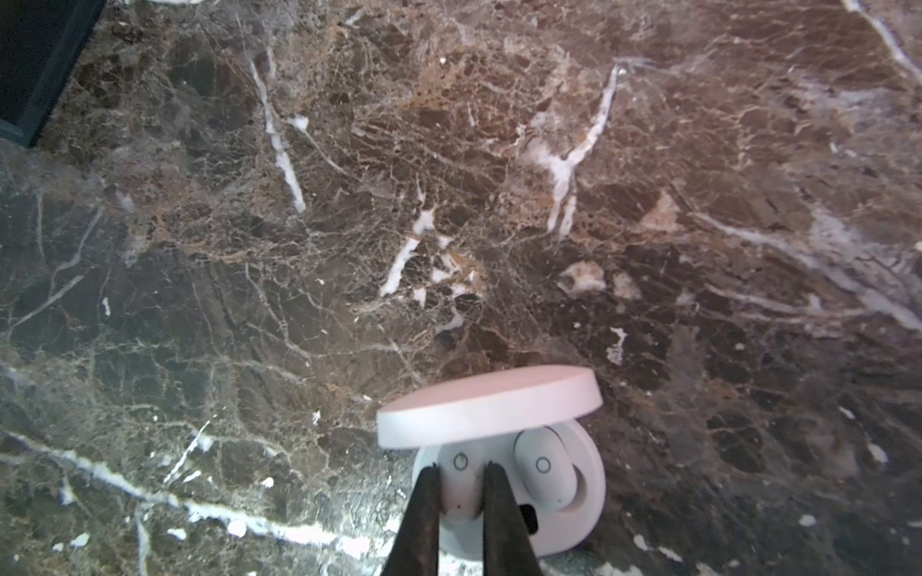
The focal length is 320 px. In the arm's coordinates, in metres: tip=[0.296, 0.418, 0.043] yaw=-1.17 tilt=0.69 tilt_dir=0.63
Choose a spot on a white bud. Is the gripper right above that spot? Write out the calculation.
White bud: at (459, 461)
Where the gripper would land: (467, 459)
Offset right in the picture: about 0.003 m
Offset up in the picture: about 0.007 m
Picture right, in the arm's axes = (cos(yaw), sin(yaw)) = (cos(-1.17), sin(-1.17)) = (0.390, -0.921)
Picture up, in the arm's axes = (-sin(yaw), cos(yaw)) = (0.921, 0.390)
Move = offset right * picture right + offset up * picture up = 0.003 * (0.390, -0.921) + 0.007 * (0.921, 0.390) = (0.008, 0.000) m
Target = tip + move = (0.296, 0.418) + (0.008, 0.000) = (0.304, 0.418) m
Length of the move = sqrt(0.008^2 + 0.000^2) = 0.008 m
Lined up (within 0.02 m)? 0.008 < 0.02, so yes
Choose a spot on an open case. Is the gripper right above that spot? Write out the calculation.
Open case: at (588, 498)
Where the gripper would land: (467, 459)
Offset right in the picture: about 0.039 m
Offset up in the picture: about -0.005 m
Picture right, in the arm's axes = (cos(yaw), sin(yaw)) = (cos(-1.17), sin(-1.17)) = (0.390, -0.921)
Picture up, in the arm's axes = (-sin(yaw), cos(yaw)) = (0.921, 0.390)
Move = offset right * picture right + offset up * picture up = 0.039 * (0.390, -0.921) + (-0.005) * (0.921, 0.390) = (0.011, -0.038) m
Target = tip + move = (0.296, 0.418) + (0.011, -0.038) = (0.307, 0.380) m
Length of the move = sqrt(0.011^2 + (-0.038)^2) = 0.040 m
Lined up (within 0.02 m)? 0.040 >= 0.02, so no
